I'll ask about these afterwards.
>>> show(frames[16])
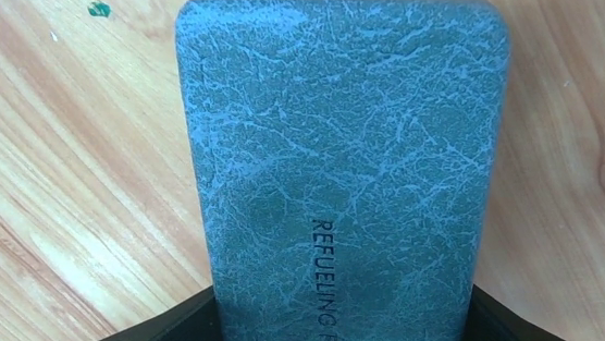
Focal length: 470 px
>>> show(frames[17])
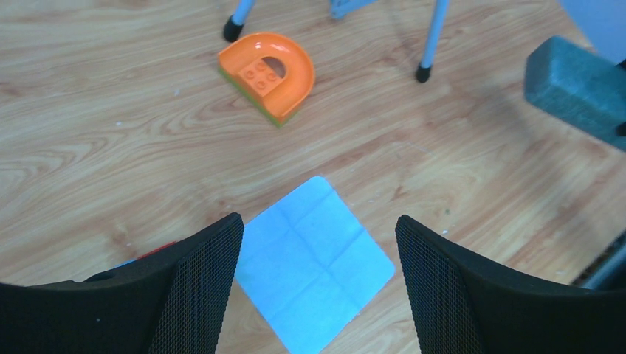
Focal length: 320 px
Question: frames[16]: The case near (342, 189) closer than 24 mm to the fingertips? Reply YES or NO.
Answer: NO

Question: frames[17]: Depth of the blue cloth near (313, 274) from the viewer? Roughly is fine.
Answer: 316 mm

